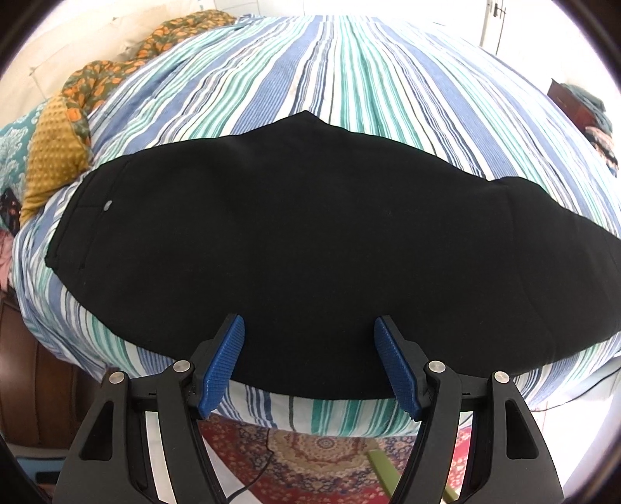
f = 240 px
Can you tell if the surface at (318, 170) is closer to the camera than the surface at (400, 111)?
yes
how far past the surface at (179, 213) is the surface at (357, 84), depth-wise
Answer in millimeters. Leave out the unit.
141
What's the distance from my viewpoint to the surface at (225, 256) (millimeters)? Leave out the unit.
142
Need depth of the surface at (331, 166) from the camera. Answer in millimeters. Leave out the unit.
177
